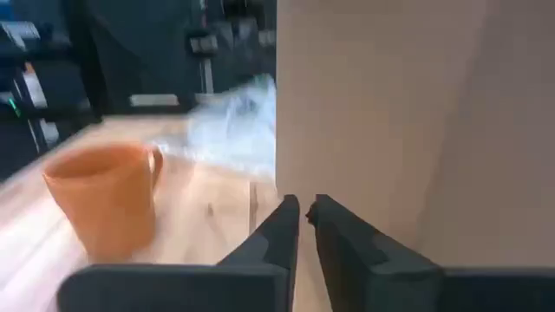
how much to nudge the hand left or right for the orange mug
Use cm.
Answer: 16.3cm left.
How far from the camera would you say the orange mug is? Use cm.
Answer: 25.3cm.
